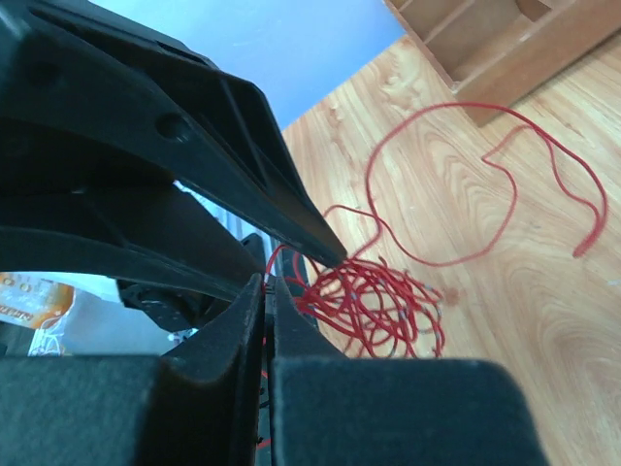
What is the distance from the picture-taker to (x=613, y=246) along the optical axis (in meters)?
0.267

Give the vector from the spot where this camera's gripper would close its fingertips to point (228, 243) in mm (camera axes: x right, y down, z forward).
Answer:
(-20, -14, 27)

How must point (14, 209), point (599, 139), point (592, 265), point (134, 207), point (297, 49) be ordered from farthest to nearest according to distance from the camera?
point (297, 49) > point (599, 139) > point (592, 265) > point (134, 207) > point (14, 209)

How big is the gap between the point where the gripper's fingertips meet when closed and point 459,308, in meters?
0.202

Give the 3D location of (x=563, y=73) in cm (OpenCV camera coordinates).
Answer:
(20.6, -13.1, 35.1)

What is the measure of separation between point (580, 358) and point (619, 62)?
9.01 inches

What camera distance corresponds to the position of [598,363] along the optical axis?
24.3 centimetres

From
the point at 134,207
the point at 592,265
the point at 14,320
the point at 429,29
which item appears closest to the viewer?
the point at 134,207

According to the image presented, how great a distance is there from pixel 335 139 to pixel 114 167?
37.9 centimetres

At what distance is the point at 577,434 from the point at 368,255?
0.645 ft

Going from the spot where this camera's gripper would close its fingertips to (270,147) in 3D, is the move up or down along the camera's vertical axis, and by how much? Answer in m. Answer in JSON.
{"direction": "up", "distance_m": 0.052}

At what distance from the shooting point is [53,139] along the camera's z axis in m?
0.119

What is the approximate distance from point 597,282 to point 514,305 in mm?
48

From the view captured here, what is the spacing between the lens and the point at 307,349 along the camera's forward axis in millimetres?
83

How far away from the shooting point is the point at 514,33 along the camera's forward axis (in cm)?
39.2

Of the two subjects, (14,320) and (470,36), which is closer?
(470,36)

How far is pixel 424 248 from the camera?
1.147 ft

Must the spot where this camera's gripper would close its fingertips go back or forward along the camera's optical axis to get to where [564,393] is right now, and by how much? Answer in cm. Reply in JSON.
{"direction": "forward", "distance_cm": 9.6}

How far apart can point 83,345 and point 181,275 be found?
60.1 cm

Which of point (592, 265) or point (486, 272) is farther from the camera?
point (486, 272)

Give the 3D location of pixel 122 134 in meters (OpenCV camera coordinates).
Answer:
(-0.050, -0.026, 0.108)

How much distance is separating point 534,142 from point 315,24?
13.00 inches

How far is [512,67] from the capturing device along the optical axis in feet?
1.105

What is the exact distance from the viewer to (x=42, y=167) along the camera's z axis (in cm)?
12.2

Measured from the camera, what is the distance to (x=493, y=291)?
0.297 metres

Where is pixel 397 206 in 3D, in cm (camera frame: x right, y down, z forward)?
(7.9, -2.5, 39.0)

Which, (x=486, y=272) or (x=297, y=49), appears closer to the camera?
(x=486, y=272)
